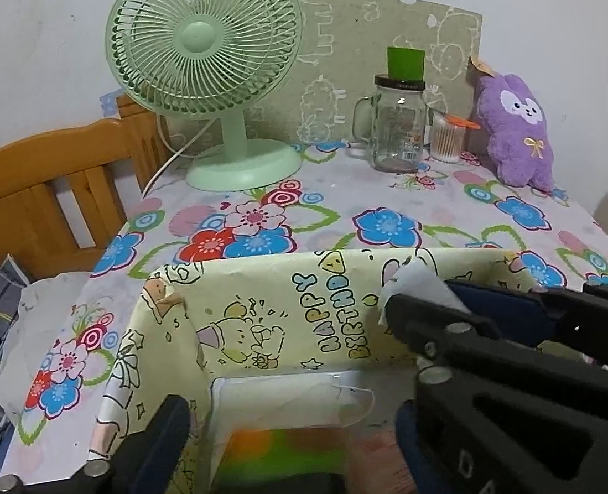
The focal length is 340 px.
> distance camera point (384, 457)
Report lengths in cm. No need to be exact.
about 15 centimeters
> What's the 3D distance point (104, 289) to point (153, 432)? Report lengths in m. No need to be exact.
about 0.27 meters
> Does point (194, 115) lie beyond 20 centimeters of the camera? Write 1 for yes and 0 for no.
1
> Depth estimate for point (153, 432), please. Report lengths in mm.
about 75 millimeters
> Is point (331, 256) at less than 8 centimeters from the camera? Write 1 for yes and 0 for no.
0
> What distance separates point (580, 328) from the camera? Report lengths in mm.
about 87 millimeters
